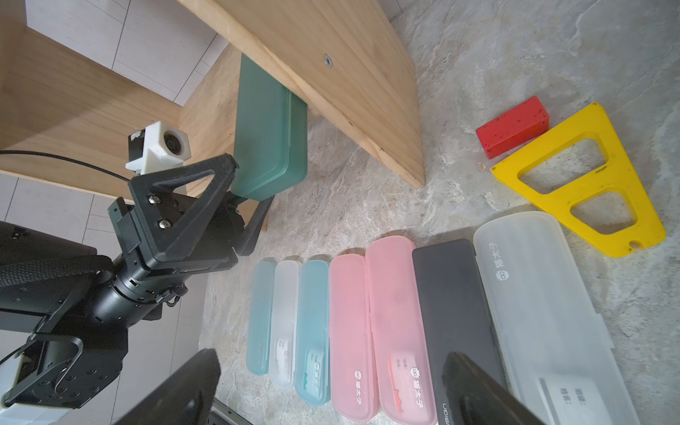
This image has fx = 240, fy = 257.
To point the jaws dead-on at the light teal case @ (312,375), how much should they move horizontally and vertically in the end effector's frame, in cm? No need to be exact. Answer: left 3 and down 31
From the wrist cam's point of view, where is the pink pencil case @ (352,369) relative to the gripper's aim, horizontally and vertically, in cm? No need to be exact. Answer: right 3 and down 25
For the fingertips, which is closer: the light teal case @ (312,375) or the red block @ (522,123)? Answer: red block
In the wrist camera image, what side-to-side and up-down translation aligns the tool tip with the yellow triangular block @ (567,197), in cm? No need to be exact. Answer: right 23 and up 1
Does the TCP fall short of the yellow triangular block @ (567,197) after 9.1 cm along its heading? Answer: Yes
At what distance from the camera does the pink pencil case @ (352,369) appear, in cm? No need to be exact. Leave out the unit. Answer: 35
